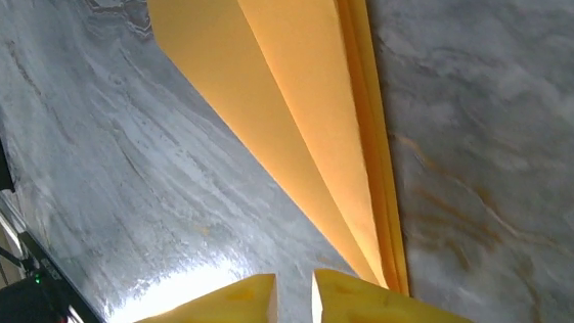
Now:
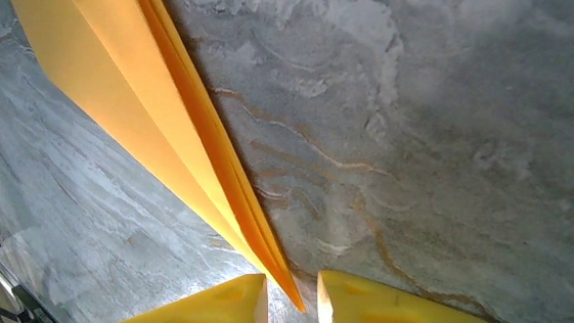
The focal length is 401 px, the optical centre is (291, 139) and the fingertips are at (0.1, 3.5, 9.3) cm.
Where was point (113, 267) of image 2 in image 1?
[169, 247]
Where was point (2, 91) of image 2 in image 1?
[83, 55]
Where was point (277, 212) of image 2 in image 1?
[418, 252]
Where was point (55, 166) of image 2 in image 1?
[129, 140]
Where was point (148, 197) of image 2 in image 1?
[249, 200]
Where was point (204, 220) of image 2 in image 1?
[325, 238]
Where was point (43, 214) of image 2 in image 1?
[91, 178]
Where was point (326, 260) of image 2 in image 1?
[462, 306]
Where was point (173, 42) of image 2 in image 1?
[366, 75]
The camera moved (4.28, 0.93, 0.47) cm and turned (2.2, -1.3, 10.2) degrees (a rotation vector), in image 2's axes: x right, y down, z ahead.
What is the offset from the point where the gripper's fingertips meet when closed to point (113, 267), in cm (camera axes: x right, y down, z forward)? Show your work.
In image 1: (169, 247)
Lens distortion: small
Without the rotation = (169, 247) rotated by (-2.2, 1.3, -10.2) degrees = (200, 282)
Shift in x = 200 - 113 = 87 px
Pixels from centre = 200 - 291 = -91 px
Depth = (focal length × move right - pixels from centre × move ahead) / shift = (401 × 4.28 - (-91) × 0.47) / 87 = (1716.28 - (-42.77)) / 87 = 1759.05 / 87 = 20.2 cm
Right of the camera = (x - centre x) × depth / focal length = (113 - 291) × 20.2 / 401 = -9.0 cm
Down from the camera = (y - centre y) × depth / focal length = (267 - 139) × 20.2 / 401 = 6.4 cm
Offset = (right, down, depth) - fingertips = (-9.0, 6.4, 20.2) - (0.1, 3.5, 9.3) = (-9.1, 2.9, 10.9) cm
Between the fingers? no
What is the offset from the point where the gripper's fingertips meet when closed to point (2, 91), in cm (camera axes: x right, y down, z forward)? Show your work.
In image 1: (83, 55)
Lens distortion: small
Without the rotation = (83, 55) rotated by (-2.2, 1.3, -10.2) degrees = (85, 108)
Shift in x = 85 - 2 = 83 px
Pixels from centre = 85 - 291 = -206 px
Depth = (focal length × move right - pixels from centre × move ahead) / shift = (401 × 4.28 - (-206) × 0.47) / 83 = (1716.28 - (-96.82)) / 83 = 1813.1 / 83 = 21.8 cm
Right of the camera ≈ -15.9 cm
Down from the camera ≈ -2.7 cm
Offset = (right, down, depth) - fingertips = (-15.9, -2.7, 21.8) - (0.1, 3.5, 9.3) = (-16.0, -6.2, 12.5) cm
Between the fingers? no
